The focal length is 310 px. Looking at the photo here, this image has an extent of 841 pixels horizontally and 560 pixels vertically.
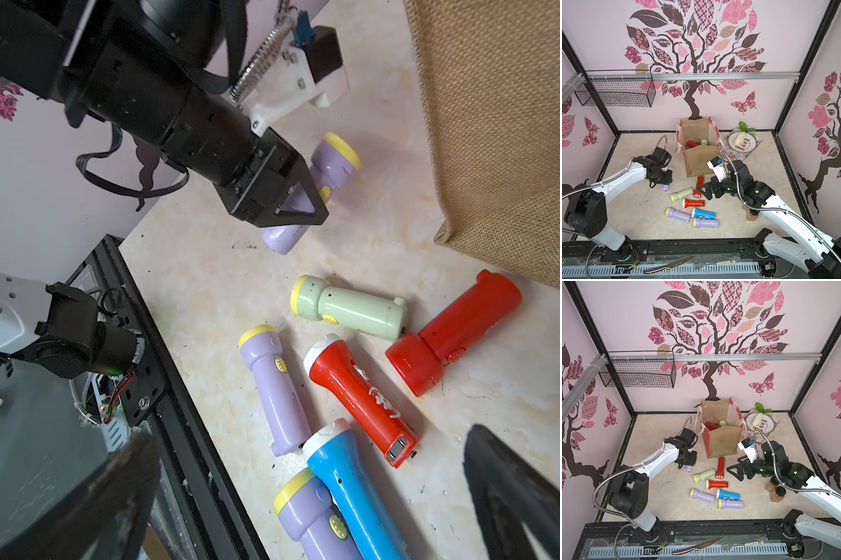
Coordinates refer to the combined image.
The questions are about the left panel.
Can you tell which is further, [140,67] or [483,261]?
[483,261]

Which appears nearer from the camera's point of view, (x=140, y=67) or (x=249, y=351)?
(x=140, y=67)

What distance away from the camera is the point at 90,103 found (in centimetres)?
19.9

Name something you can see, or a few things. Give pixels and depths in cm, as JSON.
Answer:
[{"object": "lilac flashlight", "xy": [333, 162], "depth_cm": 28.9}]

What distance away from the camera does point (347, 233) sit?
1.291ft

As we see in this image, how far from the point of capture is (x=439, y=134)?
0.688 ft

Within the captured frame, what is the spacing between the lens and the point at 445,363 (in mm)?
260

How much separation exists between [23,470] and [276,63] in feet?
2.13

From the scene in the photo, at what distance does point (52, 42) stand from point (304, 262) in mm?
299

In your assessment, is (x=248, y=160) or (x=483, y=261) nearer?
(x=248, y=160)

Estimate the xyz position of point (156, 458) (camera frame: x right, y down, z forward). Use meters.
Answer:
(-0.038, 0.052, 0.104)

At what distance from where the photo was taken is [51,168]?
60.4 centimetres

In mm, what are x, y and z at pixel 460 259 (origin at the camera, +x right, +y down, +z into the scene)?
(187, -20, 307)

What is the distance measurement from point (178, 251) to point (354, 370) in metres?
0.38

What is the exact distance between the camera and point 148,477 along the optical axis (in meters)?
0.10

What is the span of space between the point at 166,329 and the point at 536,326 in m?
0.46

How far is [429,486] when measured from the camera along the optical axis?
10.06 inches

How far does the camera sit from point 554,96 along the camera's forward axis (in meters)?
0.16
